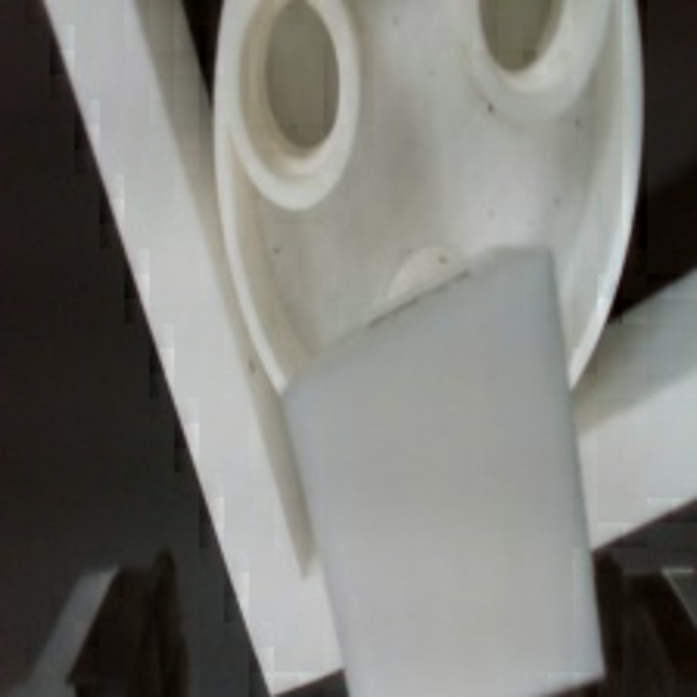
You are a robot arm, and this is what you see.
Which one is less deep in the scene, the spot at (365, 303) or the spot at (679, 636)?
spot at (679, 636)
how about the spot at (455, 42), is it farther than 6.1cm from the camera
yes
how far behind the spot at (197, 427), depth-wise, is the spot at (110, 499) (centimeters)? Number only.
4.3
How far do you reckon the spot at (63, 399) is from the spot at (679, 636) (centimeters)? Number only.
18.2
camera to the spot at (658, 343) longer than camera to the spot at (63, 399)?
no
